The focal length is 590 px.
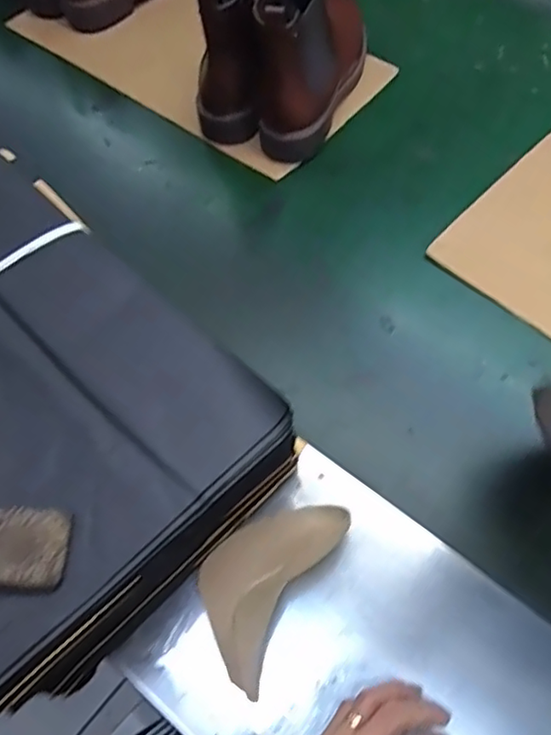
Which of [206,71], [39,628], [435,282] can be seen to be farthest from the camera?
[206,71]

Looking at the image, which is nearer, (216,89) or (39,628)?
(39,628)

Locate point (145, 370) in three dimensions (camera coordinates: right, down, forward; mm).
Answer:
(-92, 3, 427)

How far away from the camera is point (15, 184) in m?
0.55

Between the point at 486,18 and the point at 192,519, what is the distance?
2.642ft

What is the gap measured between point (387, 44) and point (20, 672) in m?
0.82

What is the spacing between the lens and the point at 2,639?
1.129 feet

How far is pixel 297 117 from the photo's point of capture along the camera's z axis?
2.241 ft

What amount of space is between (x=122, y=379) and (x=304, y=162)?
424mm

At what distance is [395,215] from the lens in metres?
0.67

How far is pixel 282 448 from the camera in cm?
40.6

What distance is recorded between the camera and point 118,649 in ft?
1.47

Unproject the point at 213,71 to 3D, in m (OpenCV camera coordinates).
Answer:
(-0.068, -0.325, 0.676)

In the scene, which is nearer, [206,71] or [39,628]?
[39,628]

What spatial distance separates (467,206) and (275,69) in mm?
251

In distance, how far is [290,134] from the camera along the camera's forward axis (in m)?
0.69

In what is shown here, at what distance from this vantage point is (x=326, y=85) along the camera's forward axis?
2.222ft

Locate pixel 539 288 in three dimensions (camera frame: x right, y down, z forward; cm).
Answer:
(28.5, -8.5, 63.5)

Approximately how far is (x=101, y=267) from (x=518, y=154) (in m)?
0.52

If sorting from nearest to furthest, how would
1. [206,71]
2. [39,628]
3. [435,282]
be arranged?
[39,628] < [435,282] < [206,71]

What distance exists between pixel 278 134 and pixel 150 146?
172 millimetres

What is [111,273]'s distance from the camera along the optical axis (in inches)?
17.56

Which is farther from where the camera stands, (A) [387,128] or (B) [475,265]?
(A) [387,128]
